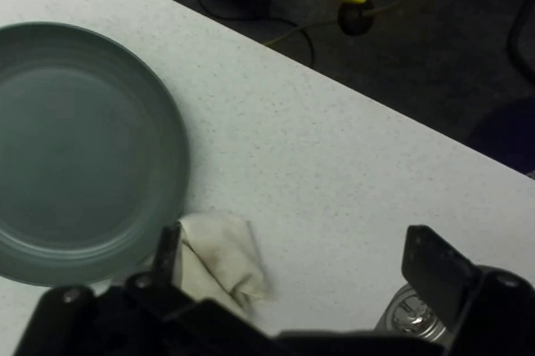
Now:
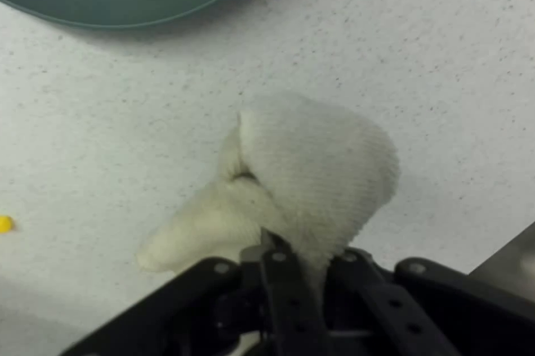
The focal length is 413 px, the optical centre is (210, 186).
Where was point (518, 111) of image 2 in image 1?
[314, 300]
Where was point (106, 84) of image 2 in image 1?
hidden
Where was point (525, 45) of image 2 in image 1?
[302, 266]
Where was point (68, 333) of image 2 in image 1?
out of view
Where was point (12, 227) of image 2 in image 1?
out of view
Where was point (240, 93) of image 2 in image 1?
hidden
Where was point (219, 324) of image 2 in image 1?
on the gripper
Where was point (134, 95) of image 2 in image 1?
hidden
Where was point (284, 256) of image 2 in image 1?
on the gripper
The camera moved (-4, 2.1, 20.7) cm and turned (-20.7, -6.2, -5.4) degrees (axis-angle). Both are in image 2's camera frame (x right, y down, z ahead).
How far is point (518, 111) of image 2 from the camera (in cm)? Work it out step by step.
Same point in image 1: (314, 300)
Lens distortion: small
Without the rotation = (314, 300) rotated by (20.7, 6.2, 5.4) degrees = (354, 160)
Shift in x = 354 - 518 = -164 px
Pixels from centre = 354 - 210 = 144 px
Depth = (focal length * move right - pixels from centre * move ahead) / shift = (413 * (-4) - 144 * 20.7) / (-164) = (-1652 - 2980.8) / (-164) = -4632.8 / (-164) = 28.2 cm
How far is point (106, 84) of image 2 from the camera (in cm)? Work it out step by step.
Same point in image 1: hidden, so can't triangulate
Depth by eye ≈ 29.1 cm
